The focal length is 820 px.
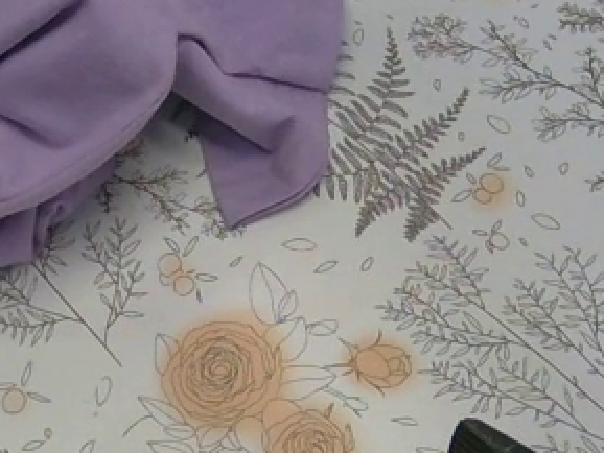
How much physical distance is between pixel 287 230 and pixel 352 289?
3.4 cm

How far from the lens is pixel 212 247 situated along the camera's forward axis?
0.31 m

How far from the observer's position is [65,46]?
0.26 m

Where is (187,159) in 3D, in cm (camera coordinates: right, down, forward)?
(-4.6, -2.6, 33.2)

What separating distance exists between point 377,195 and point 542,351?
0.08 m

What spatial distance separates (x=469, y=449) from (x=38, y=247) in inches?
8.49

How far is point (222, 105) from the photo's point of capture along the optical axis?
0.31m

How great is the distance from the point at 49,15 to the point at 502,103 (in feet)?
0.58

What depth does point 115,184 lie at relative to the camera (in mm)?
328

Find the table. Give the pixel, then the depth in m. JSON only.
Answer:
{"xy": [598, 138], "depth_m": 0.330}

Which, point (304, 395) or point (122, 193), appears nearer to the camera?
point (304, 395)

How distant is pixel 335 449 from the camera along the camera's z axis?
0.28 m

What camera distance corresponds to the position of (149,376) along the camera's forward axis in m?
0.29

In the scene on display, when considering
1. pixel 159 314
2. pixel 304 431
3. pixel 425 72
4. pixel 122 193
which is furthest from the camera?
pixel 425 72

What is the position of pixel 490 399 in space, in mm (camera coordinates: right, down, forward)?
(64, 59, 282)

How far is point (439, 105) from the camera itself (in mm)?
340

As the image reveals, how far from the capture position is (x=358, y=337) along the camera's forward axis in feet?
0.97

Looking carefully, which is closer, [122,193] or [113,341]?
[113,341]
